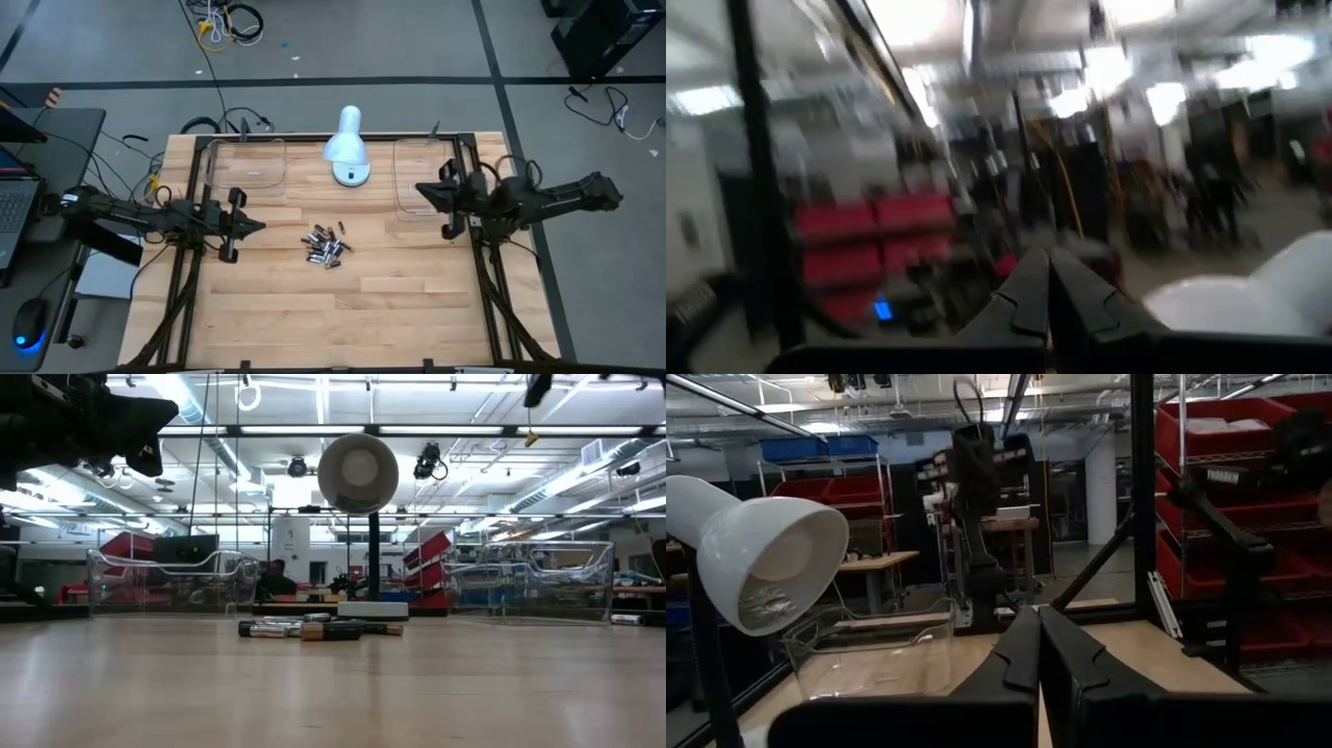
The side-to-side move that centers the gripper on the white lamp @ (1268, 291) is 7 inches right.
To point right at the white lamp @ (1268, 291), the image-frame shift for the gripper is down.
